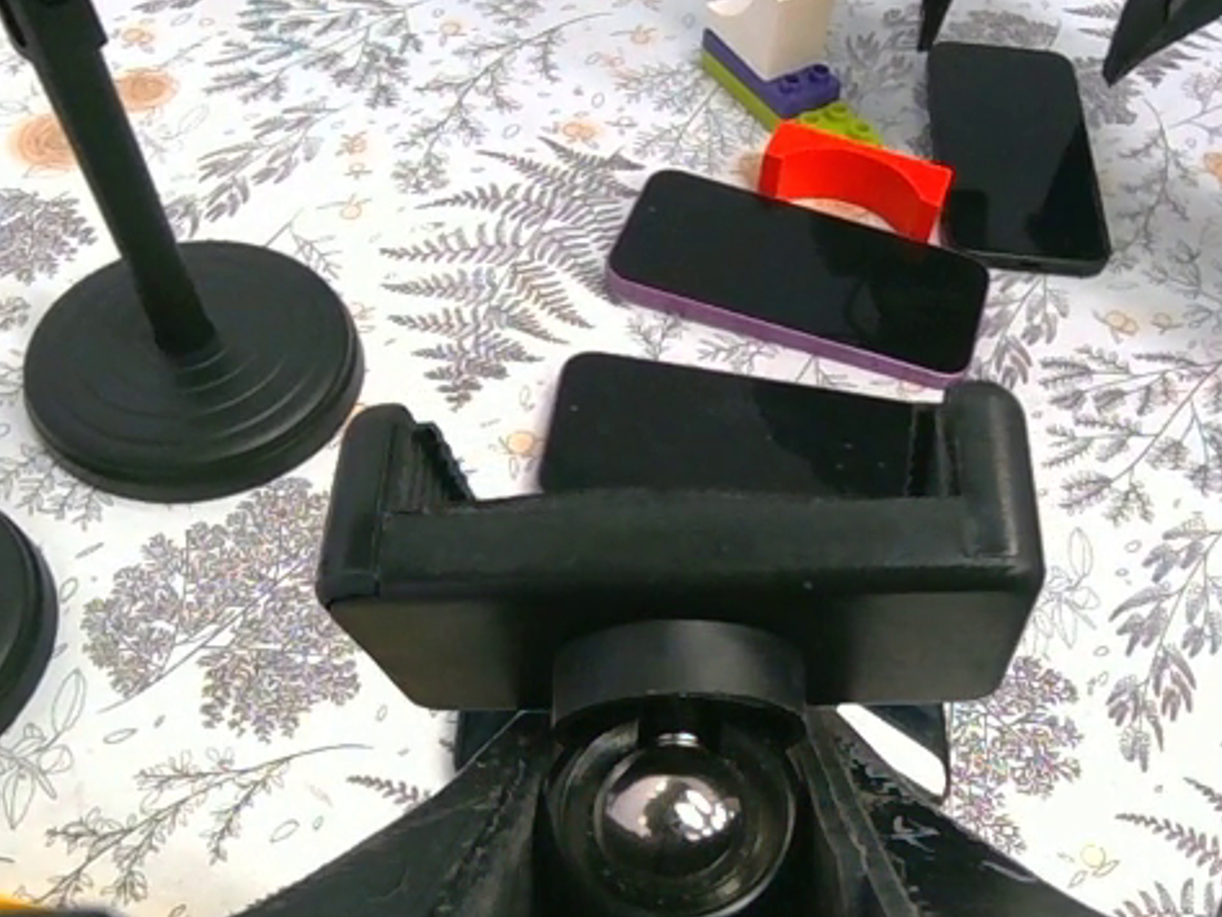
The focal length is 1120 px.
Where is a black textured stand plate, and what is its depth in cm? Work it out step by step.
Location: (174, 430)
Edge pixels: (33, 416), (354, 329)
Span in pixels = sqrt((354 - 33)^2 + (416 - 329)^2) = 333 px
Actual span: about 10.8 cm
Distance = focal length * actual span / span in pixels = 1120 * 10.8 / 333 = 36.3 cm
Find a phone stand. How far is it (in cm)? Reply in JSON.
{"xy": [197, 347], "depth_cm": 37.9}
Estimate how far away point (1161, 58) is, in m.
0.560
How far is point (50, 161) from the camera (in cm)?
45.1
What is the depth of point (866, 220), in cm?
47.3
